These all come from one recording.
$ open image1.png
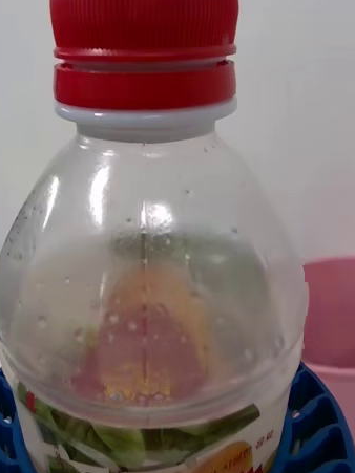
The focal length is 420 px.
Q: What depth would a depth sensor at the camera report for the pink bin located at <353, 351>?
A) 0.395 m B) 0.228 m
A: A
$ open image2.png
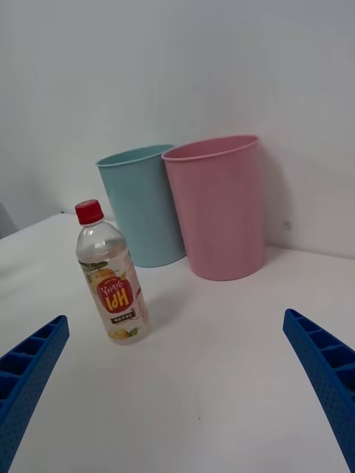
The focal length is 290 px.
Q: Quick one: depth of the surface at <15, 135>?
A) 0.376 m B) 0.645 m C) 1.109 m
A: C
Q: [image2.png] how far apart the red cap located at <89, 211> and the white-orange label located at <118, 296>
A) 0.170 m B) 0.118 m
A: B
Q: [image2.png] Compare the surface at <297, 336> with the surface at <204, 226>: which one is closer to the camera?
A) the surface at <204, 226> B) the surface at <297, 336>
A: B
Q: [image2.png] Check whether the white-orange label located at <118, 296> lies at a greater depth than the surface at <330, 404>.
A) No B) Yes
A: B
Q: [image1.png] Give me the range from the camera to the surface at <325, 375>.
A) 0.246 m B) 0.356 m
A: A
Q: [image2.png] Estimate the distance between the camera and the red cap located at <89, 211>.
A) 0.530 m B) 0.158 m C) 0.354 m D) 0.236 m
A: C
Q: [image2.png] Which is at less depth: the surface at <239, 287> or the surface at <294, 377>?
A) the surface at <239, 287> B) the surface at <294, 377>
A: B
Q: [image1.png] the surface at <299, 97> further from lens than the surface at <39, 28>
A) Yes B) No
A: B
